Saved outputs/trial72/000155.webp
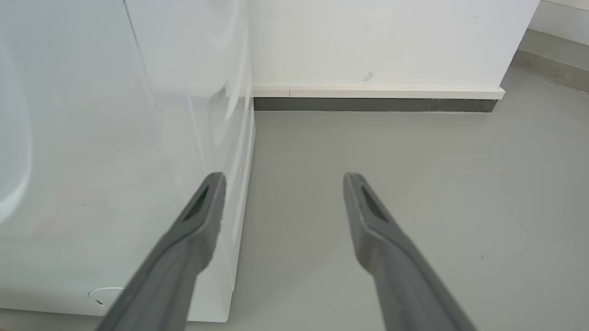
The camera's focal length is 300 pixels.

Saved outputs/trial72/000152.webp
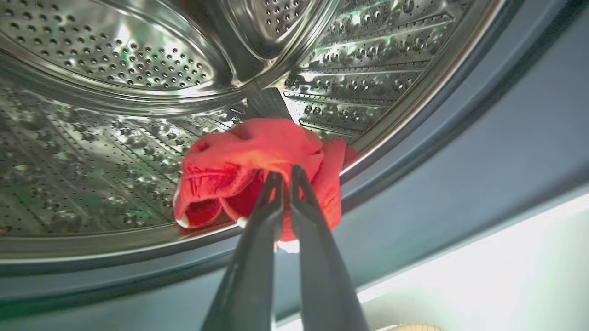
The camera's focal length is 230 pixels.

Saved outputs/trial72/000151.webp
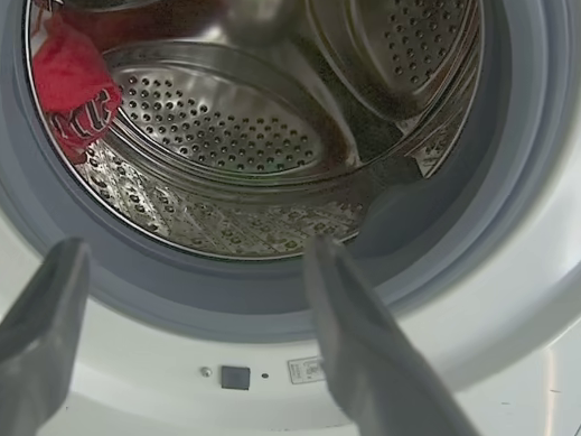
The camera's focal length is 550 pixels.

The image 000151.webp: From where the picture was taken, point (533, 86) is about 30.8 centimeters away.
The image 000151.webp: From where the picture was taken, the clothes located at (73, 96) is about 44.9 centimeters away.
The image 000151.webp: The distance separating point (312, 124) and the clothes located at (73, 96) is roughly 35.3 centimeters.
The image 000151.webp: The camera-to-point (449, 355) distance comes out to 40.3 centimeters.
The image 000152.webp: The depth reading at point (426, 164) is 16.2 centimeters.
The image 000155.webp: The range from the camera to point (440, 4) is 67.1 centimeters.
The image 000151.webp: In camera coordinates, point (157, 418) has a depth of 41.7 centimeters.
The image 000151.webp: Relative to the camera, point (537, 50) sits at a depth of 29.9 centimeters.
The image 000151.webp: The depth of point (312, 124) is 73.2 centimeters.
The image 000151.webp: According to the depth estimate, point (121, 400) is 41.3 centimeters from the camera.
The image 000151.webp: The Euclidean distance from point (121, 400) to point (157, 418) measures 3.1 centimeters.
